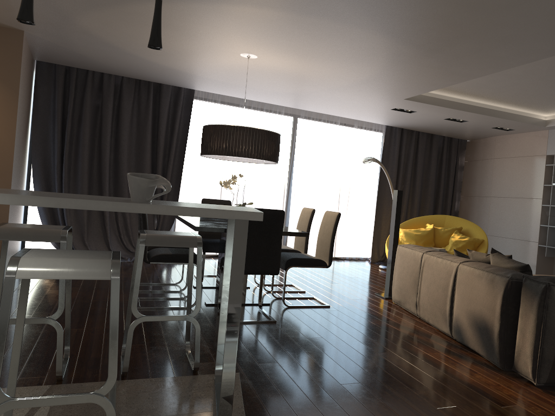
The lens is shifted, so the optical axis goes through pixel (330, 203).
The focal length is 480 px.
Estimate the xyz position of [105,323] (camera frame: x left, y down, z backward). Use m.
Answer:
(1.71, 0.91, -3.63)

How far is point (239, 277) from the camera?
2185 millimetres

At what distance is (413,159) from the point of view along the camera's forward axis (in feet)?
30.0

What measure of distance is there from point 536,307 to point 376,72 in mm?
3067

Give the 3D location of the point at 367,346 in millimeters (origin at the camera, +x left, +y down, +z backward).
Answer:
(-285, 1090, -3615)

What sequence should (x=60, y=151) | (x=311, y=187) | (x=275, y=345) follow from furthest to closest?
1. (x=311, y=187)
2. (x=60, y=151)
3. (x=275, y=345)

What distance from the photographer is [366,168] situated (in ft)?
29.3

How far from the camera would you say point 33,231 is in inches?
97.7

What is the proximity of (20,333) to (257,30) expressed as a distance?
3.10 m

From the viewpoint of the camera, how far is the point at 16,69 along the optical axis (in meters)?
4.75

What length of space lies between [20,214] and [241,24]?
4042 millimetres

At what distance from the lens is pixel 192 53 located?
5.04 metres

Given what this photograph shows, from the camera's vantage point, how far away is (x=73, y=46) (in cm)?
517

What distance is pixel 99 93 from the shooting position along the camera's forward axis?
6.58 metres

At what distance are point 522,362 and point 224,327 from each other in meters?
1.95

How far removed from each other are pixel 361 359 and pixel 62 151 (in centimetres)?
527

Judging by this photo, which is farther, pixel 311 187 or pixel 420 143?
pixel 420 143

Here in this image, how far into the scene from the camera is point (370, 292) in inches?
229

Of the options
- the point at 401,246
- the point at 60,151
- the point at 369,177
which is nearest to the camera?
the point at 401,246

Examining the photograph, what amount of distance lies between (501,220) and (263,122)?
444 cm

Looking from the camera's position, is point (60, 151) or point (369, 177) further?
point (369, 177)

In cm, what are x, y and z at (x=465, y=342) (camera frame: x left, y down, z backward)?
(-107, 110, -377)

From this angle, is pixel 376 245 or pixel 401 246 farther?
pixel 376 245
